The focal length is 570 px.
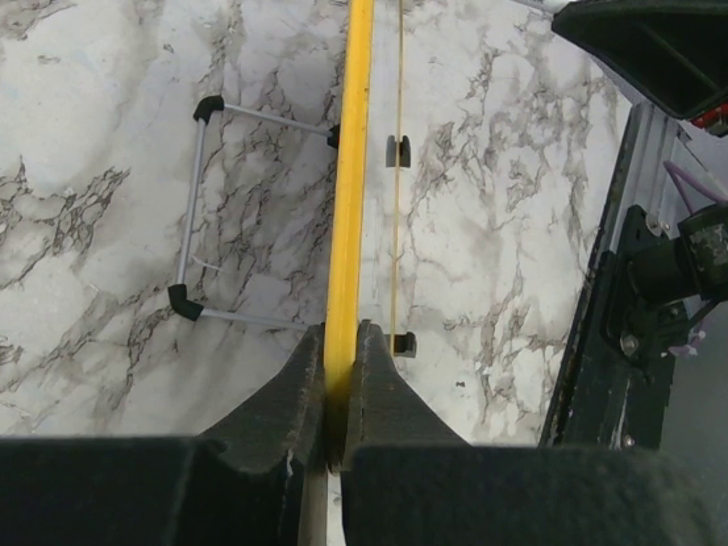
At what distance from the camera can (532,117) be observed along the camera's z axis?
24.18 inches

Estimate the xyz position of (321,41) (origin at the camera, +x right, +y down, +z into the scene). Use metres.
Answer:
(-0.036, -0.195, 0.478)

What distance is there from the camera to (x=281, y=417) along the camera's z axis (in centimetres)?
8.5

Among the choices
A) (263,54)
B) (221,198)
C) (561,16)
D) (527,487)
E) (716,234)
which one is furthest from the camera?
(716,234)

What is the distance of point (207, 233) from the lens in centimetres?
37.1

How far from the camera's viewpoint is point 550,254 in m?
0.56

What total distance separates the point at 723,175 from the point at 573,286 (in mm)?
436

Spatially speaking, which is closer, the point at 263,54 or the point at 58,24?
the point at 58,24

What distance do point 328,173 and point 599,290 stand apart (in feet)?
1.01

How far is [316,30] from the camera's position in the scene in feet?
1.57

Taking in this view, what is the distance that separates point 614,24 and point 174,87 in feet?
0.92

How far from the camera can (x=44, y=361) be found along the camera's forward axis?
30.0 centimetres

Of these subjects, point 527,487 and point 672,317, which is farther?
point 672,317

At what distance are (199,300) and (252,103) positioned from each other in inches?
6.22

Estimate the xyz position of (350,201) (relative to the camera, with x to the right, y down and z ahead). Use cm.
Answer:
(-0.3, -1.6, 12.8)

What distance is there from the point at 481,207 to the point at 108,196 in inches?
12.54

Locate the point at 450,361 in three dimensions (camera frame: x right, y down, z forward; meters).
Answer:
(0.068, 0.069, 0.450)

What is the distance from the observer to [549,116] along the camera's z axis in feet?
2.08

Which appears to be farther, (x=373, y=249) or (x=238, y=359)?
(x=373, y=249)

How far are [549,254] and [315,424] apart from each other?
1.673 ft

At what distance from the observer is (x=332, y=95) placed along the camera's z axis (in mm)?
466

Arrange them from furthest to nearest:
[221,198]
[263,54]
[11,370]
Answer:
[263,54], [221,198], [11,370]

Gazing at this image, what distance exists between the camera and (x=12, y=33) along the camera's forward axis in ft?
1.12
